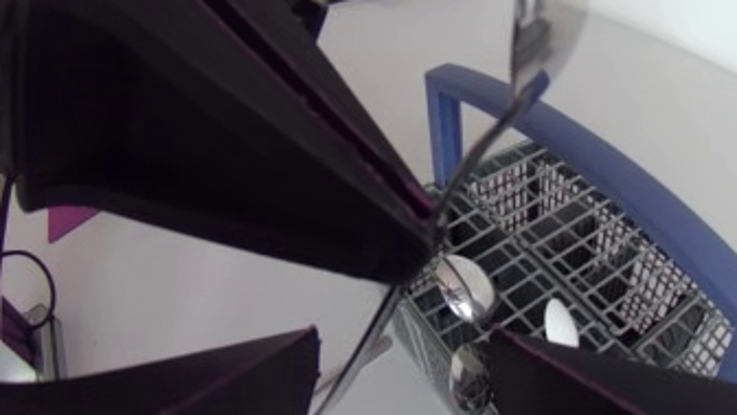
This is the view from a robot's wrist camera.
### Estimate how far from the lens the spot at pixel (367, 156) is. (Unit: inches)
3.5 inches.

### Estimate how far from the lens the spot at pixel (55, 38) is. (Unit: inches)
3.2 inches.

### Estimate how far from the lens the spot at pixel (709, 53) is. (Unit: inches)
22.6 inches.

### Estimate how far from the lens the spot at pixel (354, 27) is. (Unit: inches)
33.2 inches.

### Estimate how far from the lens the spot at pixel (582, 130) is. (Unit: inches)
7.2 inches.

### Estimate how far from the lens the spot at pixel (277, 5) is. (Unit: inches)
4.1 inches.

